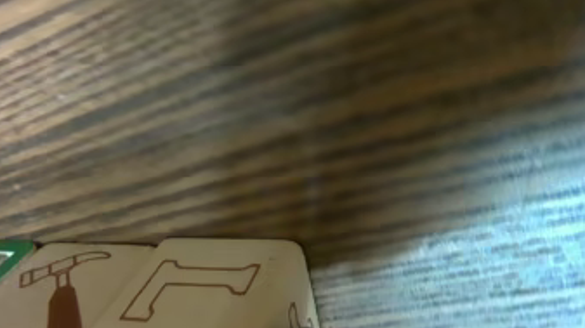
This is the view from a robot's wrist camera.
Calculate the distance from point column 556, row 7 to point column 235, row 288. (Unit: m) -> 0.066m
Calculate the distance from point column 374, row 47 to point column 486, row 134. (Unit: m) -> 0.022m
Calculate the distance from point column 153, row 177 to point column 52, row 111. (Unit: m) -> 0.022m
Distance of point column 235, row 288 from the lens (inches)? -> 3.8in
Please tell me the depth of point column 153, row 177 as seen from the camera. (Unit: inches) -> 4.3in
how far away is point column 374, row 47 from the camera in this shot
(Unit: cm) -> 8.4cm
